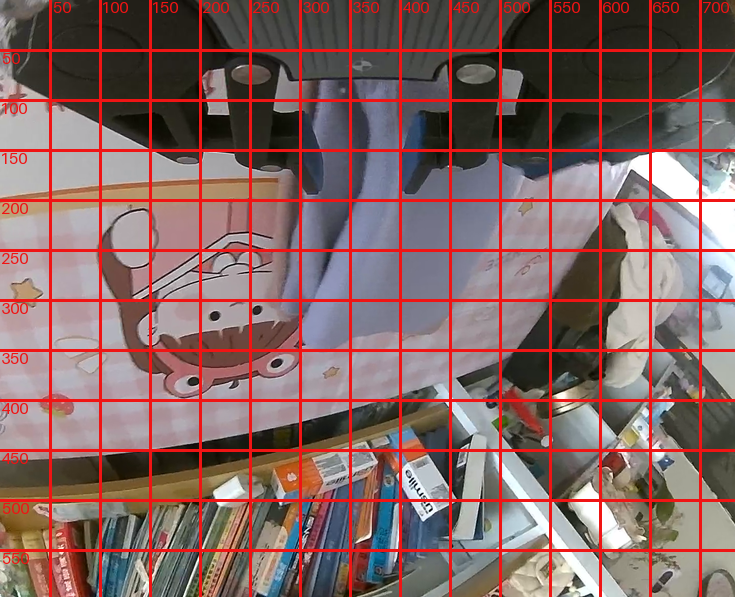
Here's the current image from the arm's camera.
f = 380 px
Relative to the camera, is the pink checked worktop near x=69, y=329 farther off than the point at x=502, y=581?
No.

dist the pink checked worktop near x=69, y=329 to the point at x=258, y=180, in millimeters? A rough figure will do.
Approximately 187 mm.

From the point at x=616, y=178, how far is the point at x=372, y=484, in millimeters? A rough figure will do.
Approximately 604 mm.

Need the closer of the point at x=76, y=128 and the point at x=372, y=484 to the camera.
The point at x=76, y=128.

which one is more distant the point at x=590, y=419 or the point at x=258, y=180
The point at x=590, y=419.

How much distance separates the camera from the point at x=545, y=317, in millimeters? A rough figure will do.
Approximately 670 mm.

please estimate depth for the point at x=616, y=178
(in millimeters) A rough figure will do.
Approximately 488 mm.

